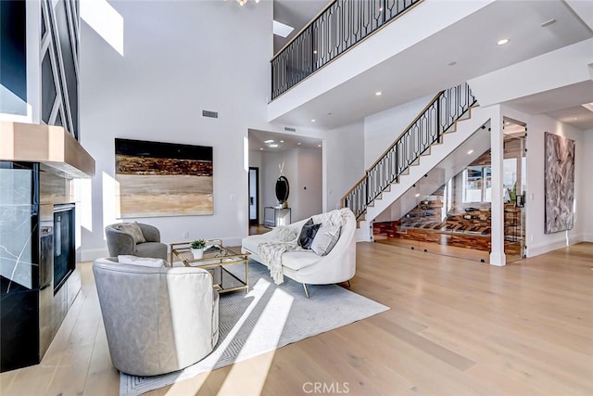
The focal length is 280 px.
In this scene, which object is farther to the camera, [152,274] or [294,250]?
[294,250]

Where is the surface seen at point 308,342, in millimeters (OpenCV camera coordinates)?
(94, 1170, 2271)

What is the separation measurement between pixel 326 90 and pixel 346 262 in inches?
121

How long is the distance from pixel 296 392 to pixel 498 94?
502 centimetres

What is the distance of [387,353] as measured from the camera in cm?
211

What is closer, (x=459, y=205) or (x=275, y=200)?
(x=459, y=205)

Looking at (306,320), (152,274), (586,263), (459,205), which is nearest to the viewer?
(152,274)

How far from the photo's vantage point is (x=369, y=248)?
20.2ft

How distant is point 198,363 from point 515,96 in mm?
5334

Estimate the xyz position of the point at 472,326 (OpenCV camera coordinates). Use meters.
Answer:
(1.58, 1.16, 2.52)

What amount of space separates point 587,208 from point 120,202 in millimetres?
10311

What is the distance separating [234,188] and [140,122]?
228 centimetres

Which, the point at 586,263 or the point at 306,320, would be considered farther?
the point at 586,263

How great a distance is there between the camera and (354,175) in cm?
853

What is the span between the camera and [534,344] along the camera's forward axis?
2232 mm

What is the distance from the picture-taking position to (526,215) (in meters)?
5.08

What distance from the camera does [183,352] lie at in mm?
1895

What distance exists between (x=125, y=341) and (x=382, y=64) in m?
4.16

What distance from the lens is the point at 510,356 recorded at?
2.07 metres

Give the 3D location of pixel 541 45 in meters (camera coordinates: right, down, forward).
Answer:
(3.03, -1.88, 3.47)

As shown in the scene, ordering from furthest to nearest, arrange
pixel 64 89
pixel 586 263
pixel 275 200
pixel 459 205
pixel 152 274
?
1. pixel 275 200
2. pixel 459 205
3. pixel 586 263
4. pixel 64 89
5. pixel 152 274

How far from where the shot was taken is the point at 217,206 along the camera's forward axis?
6.25m

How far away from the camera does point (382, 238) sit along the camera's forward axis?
7047 mm
